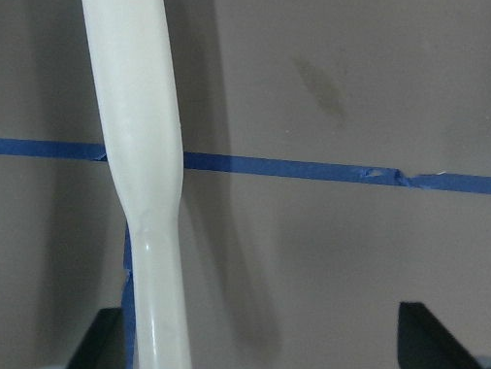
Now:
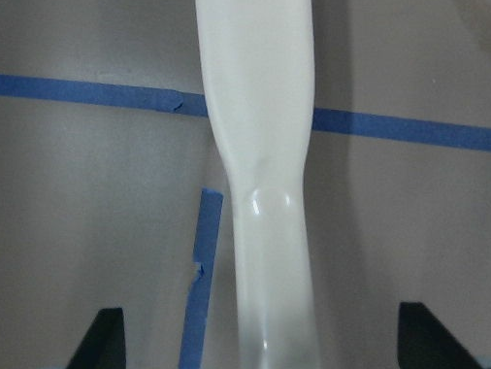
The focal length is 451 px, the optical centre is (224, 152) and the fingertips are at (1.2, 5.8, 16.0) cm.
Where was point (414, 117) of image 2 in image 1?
[275, 158]
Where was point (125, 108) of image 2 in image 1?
[65, 159]
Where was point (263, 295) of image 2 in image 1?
[152, 310]
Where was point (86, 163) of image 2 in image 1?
[39, 202]
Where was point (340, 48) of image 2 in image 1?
[219, 108]
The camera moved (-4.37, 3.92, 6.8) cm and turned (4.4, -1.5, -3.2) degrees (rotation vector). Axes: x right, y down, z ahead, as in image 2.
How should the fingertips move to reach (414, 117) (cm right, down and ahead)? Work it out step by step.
In image 1: (275, 158)
Lens distortion: small
Without the rotation = (275, 158) rotated by (-4.4, 1.5, 3.2) degrees = (286, 196)
Shift in x = 286 − 414 = -128 px
Pixels from centre = 286 − 224 = 62 px
Depth = (focal length × move right − pixels from centre × move ahead) / shift = (451 × (-4.37) − 62 × 6.8) / (-128) = (-1970.87 − 421.6) / (-128) = -2392.47 / (-128) = 18.7 cm
Right of the camera = (x − centre x) × depth / focal length = (414 − 224) × 18.7 / 451 = 7.9 cm
Down from the camera = (y − centre y) × depth / focal length = (117 − 152) × 18.7 / 451 = -1.5 cm
From the fingertips = (right, down, depth) − fingertips = (7.9, -1.5, 18.7) − (1.2, 5.8, 16.0) = (6.7, -7.3, 2.7) cm
Between the fingers? no
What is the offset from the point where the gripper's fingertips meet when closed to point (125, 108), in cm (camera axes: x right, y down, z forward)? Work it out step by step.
In image 1: (65, 159)
Lens distortion: small
Without the rotation = (65, 159) rotated by (-4.4, 1.5, 3.2) degrees = (77, 185)
Shift in y = 185 − 108 = 77 px
Pixels from centre = 185 − 152 = 33 px
Depth = (focal length × move down − pixels from centre × move ahead) / shift = (451 × 3.92 − 33 × 6.8) / 77 = (1767.92 − 224.4) / 77 = 1543.52 / 77 = 20.0 cm
Right of the camera = (x − centre x) × depth / focal length = (125 − 224) × 20.0 / 451 = -4.4 cm
Down from the camera = (y − centre y) × depth / focal length = (108 − 152) × 20.0 / 451 = -2.0 cm
From the fingertips = (right, down, depth) − fingertips = (-4.4, -2.0, 20.0) − (1.2, 5.8, 16.0) = (-5.6, -7.8, 4.0) cm
Between the fingers? no
